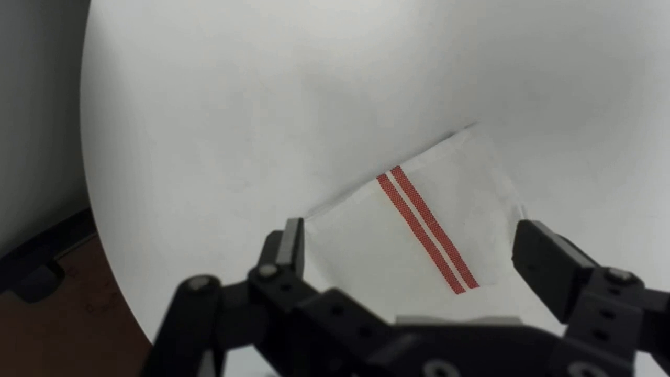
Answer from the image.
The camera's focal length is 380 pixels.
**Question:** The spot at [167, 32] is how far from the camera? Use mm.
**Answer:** roughly 357 mm

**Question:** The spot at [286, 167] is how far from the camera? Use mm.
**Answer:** roughly 382 mm

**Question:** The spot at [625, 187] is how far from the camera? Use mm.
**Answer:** roughly 340 mm

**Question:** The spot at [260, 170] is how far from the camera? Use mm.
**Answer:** roughly 387 mm

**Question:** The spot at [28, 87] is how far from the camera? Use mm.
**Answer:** roughly 361 mm

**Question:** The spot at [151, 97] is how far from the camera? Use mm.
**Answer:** roughly 380 mm

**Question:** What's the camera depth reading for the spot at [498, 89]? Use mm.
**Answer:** roughly 329 mm

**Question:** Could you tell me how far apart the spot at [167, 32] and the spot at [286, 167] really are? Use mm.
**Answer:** roughly 166 mm

